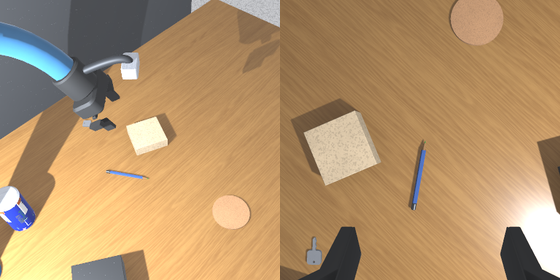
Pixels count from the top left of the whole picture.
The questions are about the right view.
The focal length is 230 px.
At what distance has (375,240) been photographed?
406 millimetres

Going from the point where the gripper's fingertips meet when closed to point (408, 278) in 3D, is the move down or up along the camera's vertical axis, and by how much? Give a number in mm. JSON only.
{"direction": "down", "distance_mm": 192}

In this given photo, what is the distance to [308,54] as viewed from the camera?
0.42 meters

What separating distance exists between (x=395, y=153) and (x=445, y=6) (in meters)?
0.27

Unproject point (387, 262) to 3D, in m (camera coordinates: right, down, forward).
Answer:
(-0.056, 0.213, 0.404)

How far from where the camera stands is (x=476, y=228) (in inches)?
15.51

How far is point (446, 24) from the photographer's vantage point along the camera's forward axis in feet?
1.32

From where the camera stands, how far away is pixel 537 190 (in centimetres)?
38.7

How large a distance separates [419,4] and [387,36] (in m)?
0.08

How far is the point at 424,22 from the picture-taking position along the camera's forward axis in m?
0.40

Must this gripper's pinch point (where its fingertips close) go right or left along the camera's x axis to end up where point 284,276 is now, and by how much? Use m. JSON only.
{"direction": "left", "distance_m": 0.243}

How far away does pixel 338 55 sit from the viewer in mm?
415

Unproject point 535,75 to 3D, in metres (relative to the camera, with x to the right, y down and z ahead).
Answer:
(0.198, -0.110, 0.389)

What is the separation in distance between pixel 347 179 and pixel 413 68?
0.22m

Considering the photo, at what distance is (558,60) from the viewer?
0.39 metres

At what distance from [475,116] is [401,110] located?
12.9 centimetres

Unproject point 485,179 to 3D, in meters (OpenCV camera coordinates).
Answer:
(0.113, 0.068, 0.394)

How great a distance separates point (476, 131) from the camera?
0.40 meters

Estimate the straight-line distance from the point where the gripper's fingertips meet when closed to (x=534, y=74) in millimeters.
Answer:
374

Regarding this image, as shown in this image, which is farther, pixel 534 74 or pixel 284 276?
pixel 284 276

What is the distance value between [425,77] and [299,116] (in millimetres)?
234

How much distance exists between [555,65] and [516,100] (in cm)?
8.9
